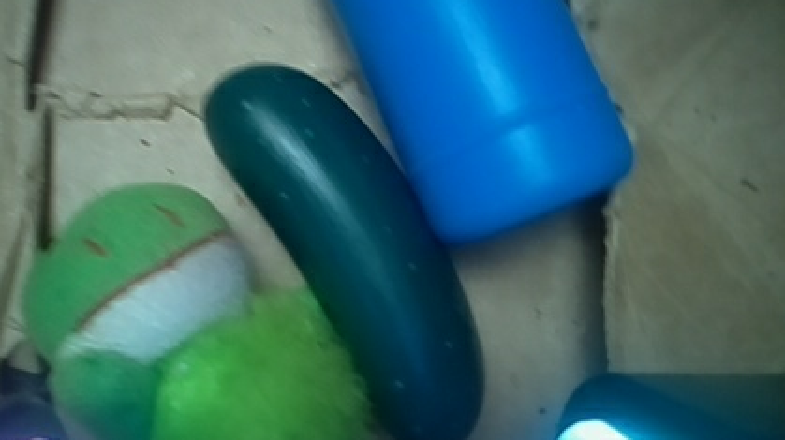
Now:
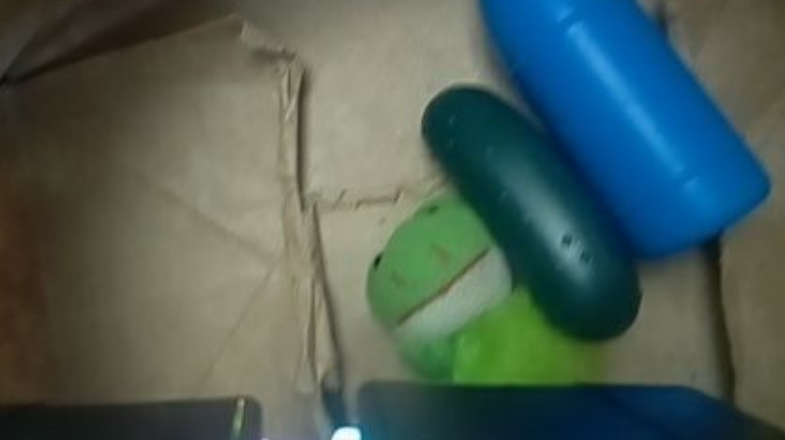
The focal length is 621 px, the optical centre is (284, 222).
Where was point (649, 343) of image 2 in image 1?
[489, 356]
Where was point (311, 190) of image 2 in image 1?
[51, 87]
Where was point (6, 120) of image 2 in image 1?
out of view
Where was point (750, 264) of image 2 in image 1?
[636, 263]
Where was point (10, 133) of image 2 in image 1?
out of view
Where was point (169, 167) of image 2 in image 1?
out of view
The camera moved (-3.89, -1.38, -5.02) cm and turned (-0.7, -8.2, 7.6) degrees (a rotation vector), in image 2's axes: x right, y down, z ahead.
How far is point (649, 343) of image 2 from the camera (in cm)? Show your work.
In image 1: (489, 356)
Lens distortion: too large to triangulate
Estimated depth ~ 15.7 cm
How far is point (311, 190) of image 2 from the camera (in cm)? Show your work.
In image 1: (51, 87)
Lens distortion: small
Without the rotation = (51, 87) rotated by (0.7, 8.2, -7.6) degrees = (132, 110)
Shift in x = 132 - 311 = -179 px
Pixels from centre = 132 - 284 = -152 px
Depth = (focal length * move right - pixels from centre * move ahead) / shift = (621 * (-3.89) - (-152) * (-5.02)) / (-179) = (-2415.69 - 763.04) / (-179) = -3178.73 / (-179) = 17.8 cm
